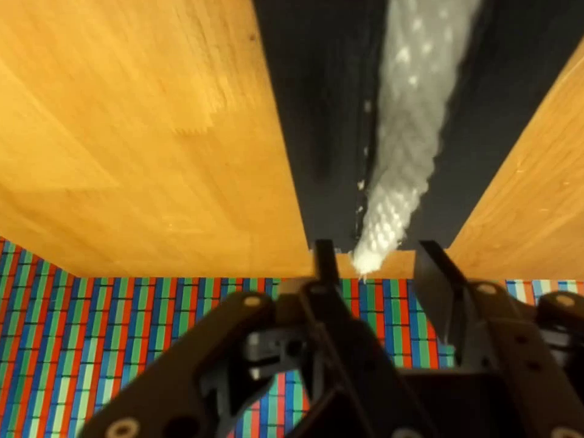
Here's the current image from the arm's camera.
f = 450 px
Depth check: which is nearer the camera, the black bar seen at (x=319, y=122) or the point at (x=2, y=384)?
The black bar seen at (x=319, y=122) is closer.
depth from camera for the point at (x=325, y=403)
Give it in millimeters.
87 mm or so.
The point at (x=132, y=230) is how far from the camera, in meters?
Depth: 0.366 m.
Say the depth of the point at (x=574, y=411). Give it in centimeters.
The camera is 7.3 cm from the point at (x=574, y=411).
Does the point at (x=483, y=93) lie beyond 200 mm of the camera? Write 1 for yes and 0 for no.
0
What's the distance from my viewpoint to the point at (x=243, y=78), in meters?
Estimated at 0.194 m.
